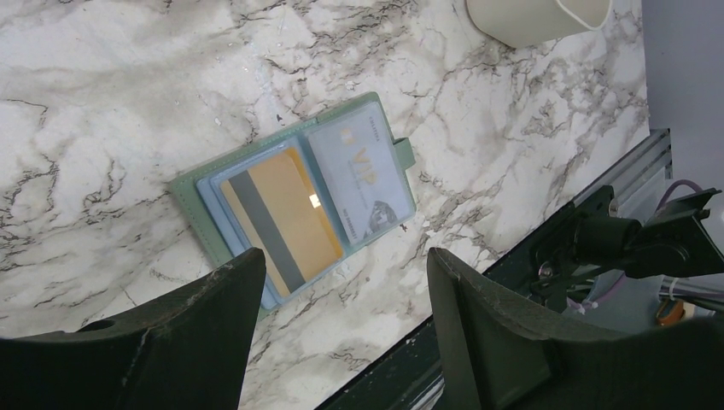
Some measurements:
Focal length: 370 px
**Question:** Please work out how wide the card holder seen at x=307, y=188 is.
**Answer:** About 9.7 centimetres

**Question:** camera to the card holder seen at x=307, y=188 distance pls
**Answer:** About 24.5 centimetres

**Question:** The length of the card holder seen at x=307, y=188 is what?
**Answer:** About 16.3 centimetres

